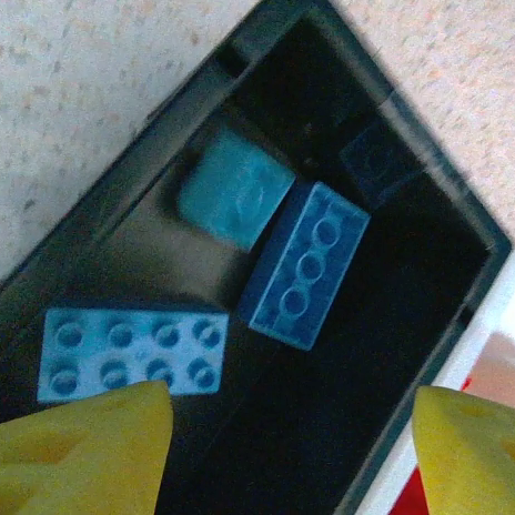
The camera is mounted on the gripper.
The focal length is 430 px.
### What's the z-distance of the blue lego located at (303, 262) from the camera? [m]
0.182 meters

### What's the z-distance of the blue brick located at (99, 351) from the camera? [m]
0.147 meters

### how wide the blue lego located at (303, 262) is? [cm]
3.5 centimeters

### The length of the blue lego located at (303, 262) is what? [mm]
64 millimeters

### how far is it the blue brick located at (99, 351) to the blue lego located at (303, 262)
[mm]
85 millimeters

